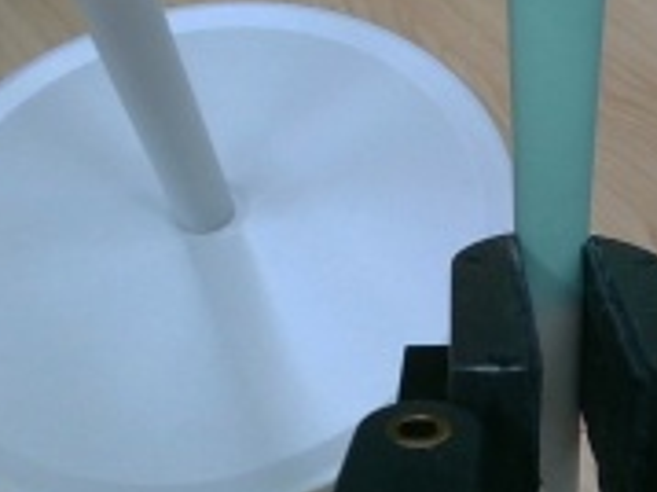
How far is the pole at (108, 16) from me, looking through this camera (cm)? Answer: 20.3 centimetres
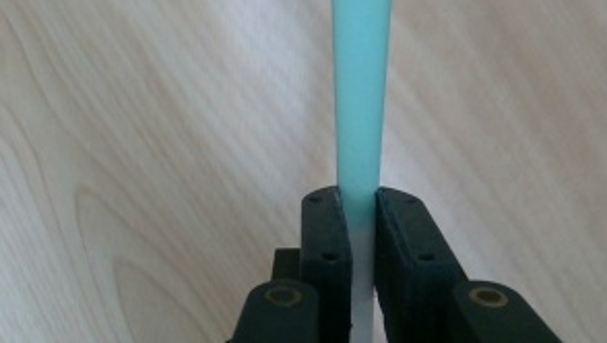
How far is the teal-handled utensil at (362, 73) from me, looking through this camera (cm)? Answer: 8.3 centimetres
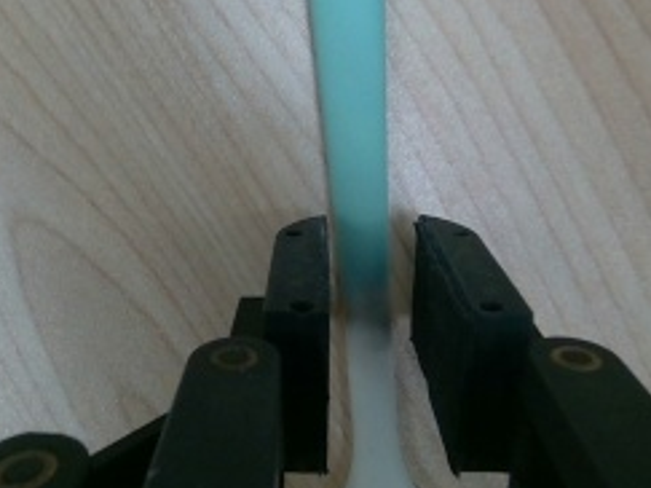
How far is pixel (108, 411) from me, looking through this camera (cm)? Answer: 11.7 centimetres
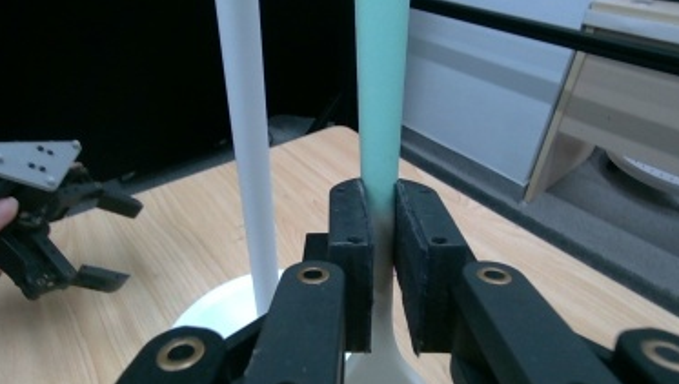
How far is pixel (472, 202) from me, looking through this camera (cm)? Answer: 55.5 centimetres
